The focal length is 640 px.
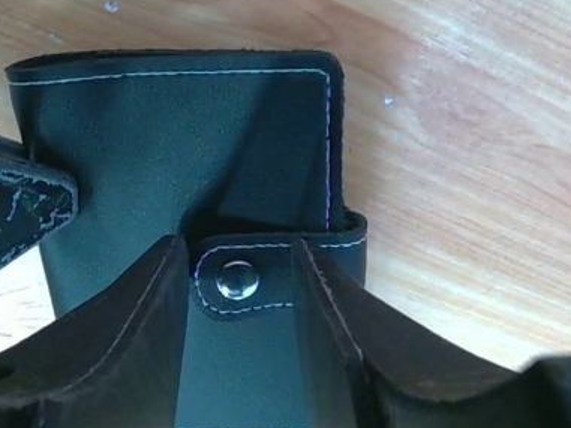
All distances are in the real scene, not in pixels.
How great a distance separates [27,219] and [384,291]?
0.094m

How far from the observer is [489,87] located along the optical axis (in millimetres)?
151

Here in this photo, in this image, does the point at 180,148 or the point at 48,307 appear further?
the point at 48,307

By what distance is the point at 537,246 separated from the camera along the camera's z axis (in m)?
0.169

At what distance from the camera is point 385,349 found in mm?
86

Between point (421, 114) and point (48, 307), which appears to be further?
point (48, 307)

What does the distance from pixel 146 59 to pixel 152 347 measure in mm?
63

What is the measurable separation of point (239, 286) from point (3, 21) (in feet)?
0.279

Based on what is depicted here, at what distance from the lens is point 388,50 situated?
0.148 m

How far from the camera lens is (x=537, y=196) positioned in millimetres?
163

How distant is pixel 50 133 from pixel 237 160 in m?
0.043

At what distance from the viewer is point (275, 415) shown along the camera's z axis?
0.170 meters

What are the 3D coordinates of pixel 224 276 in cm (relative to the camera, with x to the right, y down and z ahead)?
(-1.4, 1.4, 15.0)

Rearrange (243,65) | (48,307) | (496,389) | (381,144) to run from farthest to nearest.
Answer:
(48,307) > (381,144) > (243,65) > (496,389)

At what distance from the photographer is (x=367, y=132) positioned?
15.7 centimetres

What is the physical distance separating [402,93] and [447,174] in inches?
0.95

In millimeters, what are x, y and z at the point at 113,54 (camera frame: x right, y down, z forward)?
(-40, -37, 144)

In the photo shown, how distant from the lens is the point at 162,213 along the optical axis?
0.492 ft

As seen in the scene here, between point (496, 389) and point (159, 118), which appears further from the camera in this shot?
point (159, 118)

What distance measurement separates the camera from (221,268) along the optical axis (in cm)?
15.0

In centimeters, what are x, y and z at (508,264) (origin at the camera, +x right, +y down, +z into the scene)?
(5.8, 1.3, 17.2)

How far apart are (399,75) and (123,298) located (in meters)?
0.084

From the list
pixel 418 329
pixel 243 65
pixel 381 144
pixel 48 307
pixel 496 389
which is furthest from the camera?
pixel 48 307
